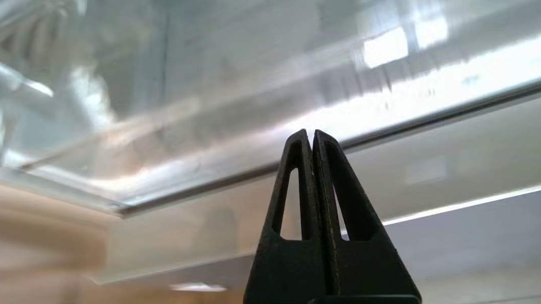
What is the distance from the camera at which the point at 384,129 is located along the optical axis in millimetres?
215

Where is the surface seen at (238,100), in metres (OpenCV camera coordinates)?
(-0.020, -0.032, 0.205)

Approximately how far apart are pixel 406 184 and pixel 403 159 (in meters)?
0.017

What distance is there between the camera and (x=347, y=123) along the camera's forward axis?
0.706ft

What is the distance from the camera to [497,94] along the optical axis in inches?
7.62

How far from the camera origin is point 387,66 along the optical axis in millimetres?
185

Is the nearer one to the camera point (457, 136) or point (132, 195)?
point (457, 136)

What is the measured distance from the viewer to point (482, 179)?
186 millimetres

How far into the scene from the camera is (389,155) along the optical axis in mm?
212

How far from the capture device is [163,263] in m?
0.255

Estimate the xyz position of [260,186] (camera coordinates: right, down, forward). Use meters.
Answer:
(-0.008, 0.026, 0.249)

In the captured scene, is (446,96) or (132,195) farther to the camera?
(132,195)

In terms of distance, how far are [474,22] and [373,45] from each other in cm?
5.2

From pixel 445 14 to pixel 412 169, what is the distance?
9.0 centimetres

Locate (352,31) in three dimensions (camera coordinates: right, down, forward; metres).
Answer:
(0.044, -0.064, 0.172)

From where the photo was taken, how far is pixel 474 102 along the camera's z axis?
19.8cm

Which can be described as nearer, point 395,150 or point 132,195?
point 395,150

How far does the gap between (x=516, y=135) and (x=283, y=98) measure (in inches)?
5.48

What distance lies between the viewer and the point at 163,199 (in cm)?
27.4

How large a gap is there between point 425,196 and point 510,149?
0.055 meters

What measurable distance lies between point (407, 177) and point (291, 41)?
109 mm
